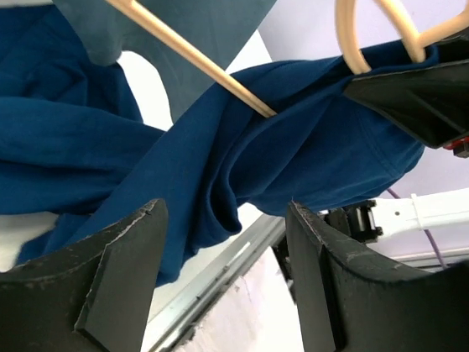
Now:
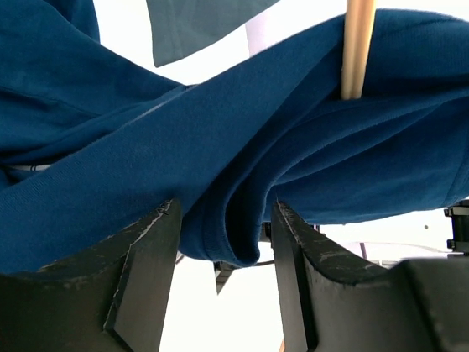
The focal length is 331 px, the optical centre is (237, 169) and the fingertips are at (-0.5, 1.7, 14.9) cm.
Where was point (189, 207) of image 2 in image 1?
[185, 209]
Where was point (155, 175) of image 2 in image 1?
[159, 190]
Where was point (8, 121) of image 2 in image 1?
[86, 185]
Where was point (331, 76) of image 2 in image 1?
[246, 107]
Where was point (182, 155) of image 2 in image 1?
[171, 174]
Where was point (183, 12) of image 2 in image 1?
[184, 81]
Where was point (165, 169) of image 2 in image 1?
[164, 185]
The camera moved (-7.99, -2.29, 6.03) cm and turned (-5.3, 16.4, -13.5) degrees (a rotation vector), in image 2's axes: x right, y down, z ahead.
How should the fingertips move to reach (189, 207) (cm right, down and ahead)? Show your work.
Same point in image 1: (185, 209)
Lens distortion: small
With the camera's turn undone = (185, 209) rotated by (5.3, -16.4, 13.5) degrees = (77, 154)
Shift in x = 77 − 189 = -112 px
Pixels from centre = 77 − 237 = -160 px
Depth = (focal length × move right − pixels from centre × move ahead) ÷ shift = (331 × (-7.99) − (-160) × 6.03) ÷ (-112) = (-2644.69 − (-964.8)) ÷ (-112) = -1679.89 ÷ (-112) = 15.0 cm
Right of the camera = (x − centre x) × depth ÷ focal length = (189 − 237) × 15.0 ÷ 331 = -2.2 cm
Down from the camera = (y − centre y) × depth ÷ focal length = (207 − 169) × 15.0 ÷ 331 = 1.7 cm
Offset = (right, down, depth) − fingertips = (-2.2, 1.7, 15.0) − (-0.5, 1.7, 14.9) = (-1.7, 0.0, 0.1) cm
Is that point where the fingertips would close? yes
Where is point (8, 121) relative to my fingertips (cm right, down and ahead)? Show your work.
Same point in image 1: (86, 185)
Lens distortion: small
With the camera's turn undone = (86, 185) rotated by (5.3, -16.4, 13.5) degrees = (-46, 99)
Shift in x = -46 − 8 = -54 px
Pixels from centre = -46 − 237 = -283 px
Depth = (focal length × move right − pixels from centre × move ahead) ÷ shift = (331 × (-7.99) − (-283) × 6.03) ÷ (-54) = (-2644.69 − (-1706.49)) ÷ (-54) = -938.2 ÷ (-54) = 17.4 cm
Right of the camera ≈ -12.2 cm
Down from the camera ≈ -2.5 cm
Offset = (right, down, depth) − fingertips = (-12.2, -2.5, 17.4) − (-0.5, 1.7, 14.9) = (-11.7, -4.2, 2.5) cm
Is that point where the fingertips would close? no
